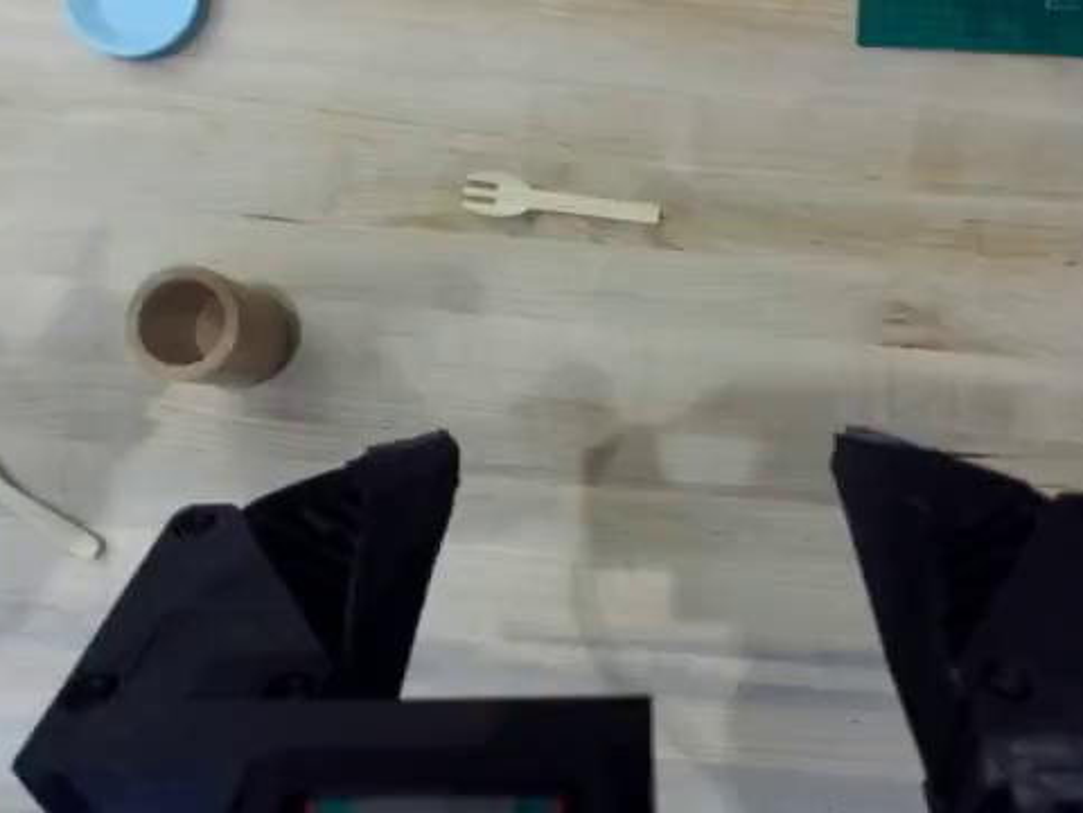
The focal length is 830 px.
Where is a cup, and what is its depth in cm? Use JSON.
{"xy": [210, 324], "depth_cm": 44.3}
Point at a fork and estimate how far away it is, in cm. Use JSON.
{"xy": [562, 204], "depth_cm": 47.1}
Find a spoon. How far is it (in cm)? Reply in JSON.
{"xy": [10, 497], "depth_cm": 46.2}
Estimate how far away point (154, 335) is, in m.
0.421
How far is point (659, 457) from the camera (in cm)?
46.9
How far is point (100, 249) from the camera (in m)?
0.472
